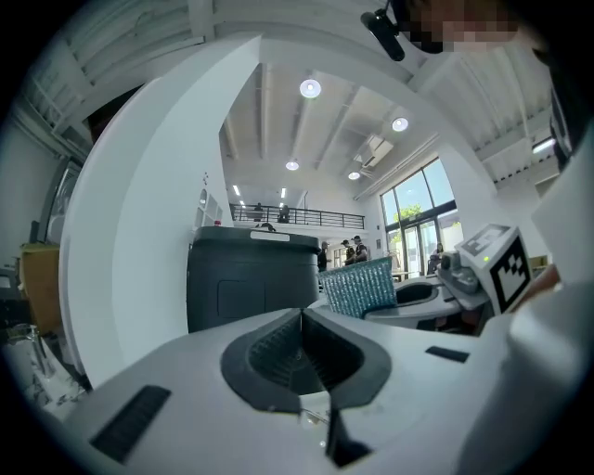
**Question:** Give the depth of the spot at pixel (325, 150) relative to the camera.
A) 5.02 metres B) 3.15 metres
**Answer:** A)

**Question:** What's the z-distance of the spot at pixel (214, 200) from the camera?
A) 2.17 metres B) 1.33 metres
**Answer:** A)

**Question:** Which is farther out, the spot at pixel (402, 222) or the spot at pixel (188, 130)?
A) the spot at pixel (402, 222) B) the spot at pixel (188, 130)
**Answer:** A)

